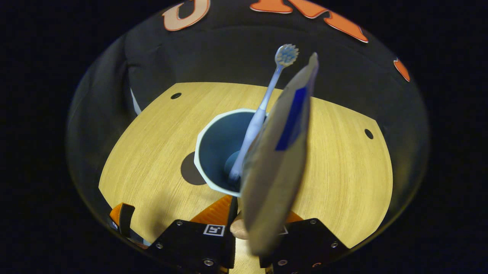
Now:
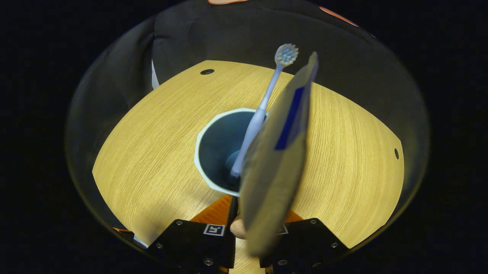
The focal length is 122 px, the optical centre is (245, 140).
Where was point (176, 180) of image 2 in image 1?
[158, 179]
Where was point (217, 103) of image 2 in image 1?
[181, 122]
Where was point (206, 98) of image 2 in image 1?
[174, 120]
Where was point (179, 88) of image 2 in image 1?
[156, 113]
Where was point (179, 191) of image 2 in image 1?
[161, 186]
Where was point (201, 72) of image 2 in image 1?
[171, 97]
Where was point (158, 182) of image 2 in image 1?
[148, 182]
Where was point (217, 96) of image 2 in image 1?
[181, 117]
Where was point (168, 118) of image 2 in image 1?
[150, 138]
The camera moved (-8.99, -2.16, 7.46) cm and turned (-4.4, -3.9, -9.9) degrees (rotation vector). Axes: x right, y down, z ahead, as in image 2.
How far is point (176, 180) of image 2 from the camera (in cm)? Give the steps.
Same point in image 1: (158, 179)
Lens distortion: too large to triangulate
Depth by eye ~ 15.7 cm
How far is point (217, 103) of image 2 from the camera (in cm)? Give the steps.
Same point in image 1: (181, 122)
Lens distortion: too large to triangulate
Depth by eye ~ 24.3 cm
